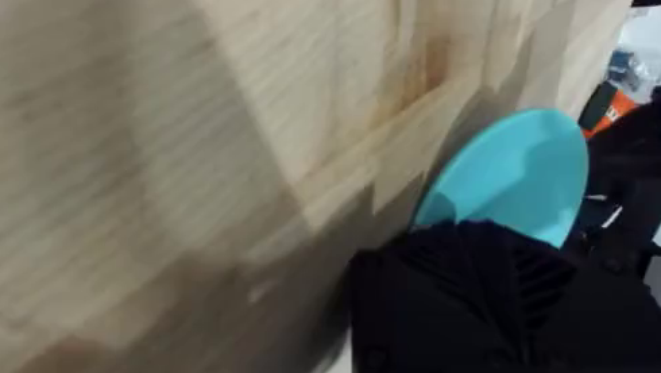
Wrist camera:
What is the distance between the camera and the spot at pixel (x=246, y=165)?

9.0 cm.

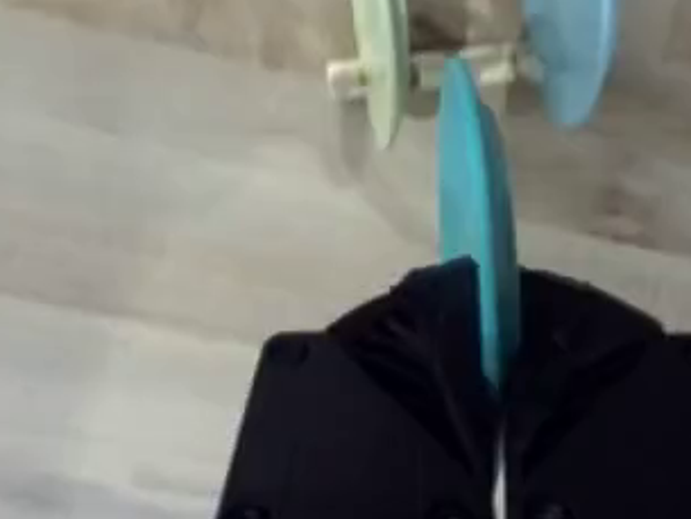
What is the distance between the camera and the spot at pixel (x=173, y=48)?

39.5 cm.

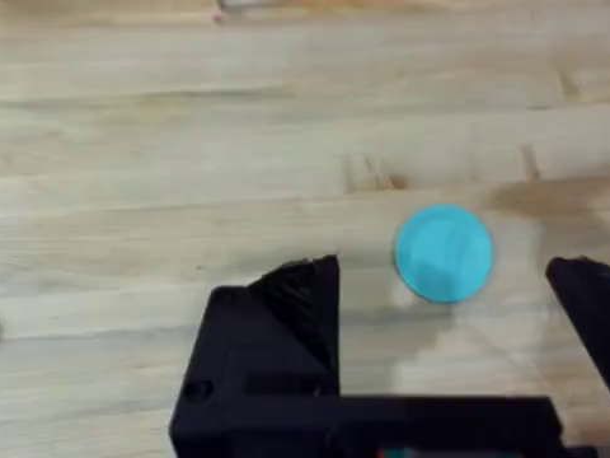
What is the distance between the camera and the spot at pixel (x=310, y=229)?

54.9 cm.

